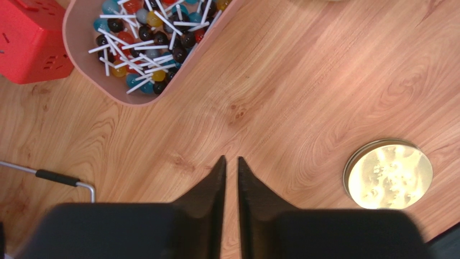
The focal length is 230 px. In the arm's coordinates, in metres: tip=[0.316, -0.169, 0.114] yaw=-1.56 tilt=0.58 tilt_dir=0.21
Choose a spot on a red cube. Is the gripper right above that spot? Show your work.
Red cube: at (32, 40)
Spot straight below the gripper: (245, 119)
Gap right in the picture ≈ -0.168 m
Gap up in the picture ≈ 0.075 m
Picture right, in the arm's axes = (cos(yaw), sin(yaw)) = (cos(-1.56), sin(-1.56)) = (0.011, -1.000)
Picture up, in the arm's axes = (-sin(yaw), cos(yaw)) = (1.000, 0.011)
Move = gap right * picture right + gap up * picture up = -0.168 * (0.011, -1.000) + 0.075 * (1.000, 0.011) = (0.073, 0.169) m
Goal = tip + move = (0.316, -0.169) + (0.073, 0.169) = (0.389, 0.000) m
Length of the move = sqrt(0.073^2 + 0.169^2) = 0.184 m
Lined up (within 0.02 m)? 0.184 >= 0.02, so no
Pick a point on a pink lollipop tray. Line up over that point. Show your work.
Pink lollipop tray: at (81, 65)
Spot straight below the gripper: (245, 119)
Gap right in the picture ≈ -0.146 m
Gap up in the picture ≈ 0.055 m
Picture right, in the arm's axes = (cos(yaw), sin(yaw)) = (cos(-1.56), sin(-1.56)) = (0.011, -1.000)
Picture up, in the arm's axes = (-sin(yaw), cos(yaw)) = (1.000, 0.011)
Move = gap right * picture right + gap up * picture up = -0.146 * (0.011, -1.000) + 0.055 * (1.000, 0.011) = (0.053, 0.147) m
Goal = tip + move = (0.316, -0.169) + (0.053, 0.147) = (0.369, -0.022) m
Length of the move = sqrt(0.053^2 + 0.147^2) = 0.156 m
Lined up already (within 0.02 m)? 0.156 >= 0.02, so no
